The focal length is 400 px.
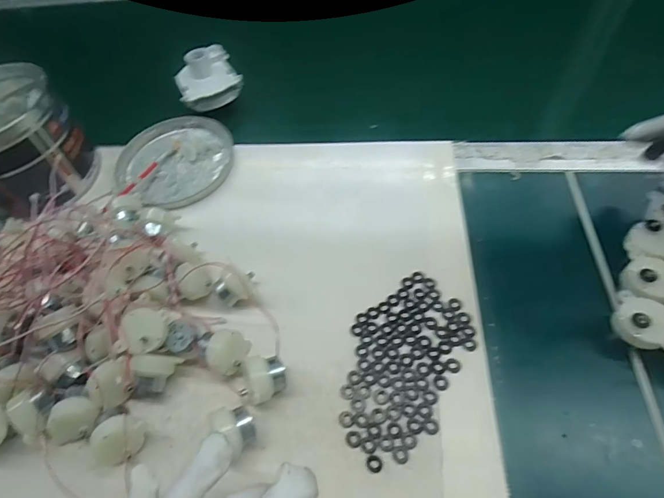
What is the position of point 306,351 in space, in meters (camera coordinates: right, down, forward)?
(-0.020, 0.079, 0.305)

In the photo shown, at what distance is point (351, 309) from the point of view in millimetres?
324

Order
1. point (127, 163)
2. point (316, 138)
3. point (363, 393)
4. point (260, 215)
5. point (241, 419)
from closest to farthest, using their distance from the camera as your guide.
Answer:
point (241, 419), point (363, 393), point (260, 215), point (127, 163), point (316, 138)

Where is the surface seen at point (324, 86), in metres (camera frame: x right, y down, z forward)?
(-0.022, -0.413, 1.014)

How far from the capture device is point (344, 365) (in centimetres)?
29.9

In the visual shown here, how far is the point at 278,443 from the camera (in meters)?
0.266

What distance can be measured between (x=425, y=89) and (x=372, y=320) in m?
0.854

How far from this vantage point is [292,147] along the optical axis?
17.25 inches

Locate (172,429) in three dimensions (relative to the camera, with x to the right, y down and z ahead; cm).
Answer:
(-11.5, 13.0, 27.4)

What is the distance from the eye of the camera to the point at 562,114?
2.862ft

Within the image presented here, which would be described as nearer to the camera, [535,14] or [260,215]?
[260,215]

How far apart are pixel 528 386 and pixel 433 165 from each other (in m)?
0.216

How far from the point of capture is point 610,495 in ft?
0.828

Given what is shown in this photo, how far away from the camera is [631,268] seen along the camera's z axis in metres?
0.311

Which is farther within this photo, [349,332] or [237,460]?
[349,332]

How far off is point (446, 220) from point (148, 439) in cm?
30.2

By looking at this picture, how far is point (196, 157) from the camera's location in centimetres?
43.2

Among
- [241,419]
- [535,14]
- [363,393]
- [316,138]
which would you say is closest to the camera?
[241,419]

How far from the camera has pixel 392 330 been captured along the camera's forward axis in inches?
12.34

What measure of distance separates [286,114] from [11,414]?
0.894 metres

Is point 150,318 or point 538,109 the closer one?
point 150,318

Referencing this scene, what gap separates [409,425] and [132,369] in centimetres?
19.8

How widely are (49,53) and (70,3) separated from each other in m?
0.100
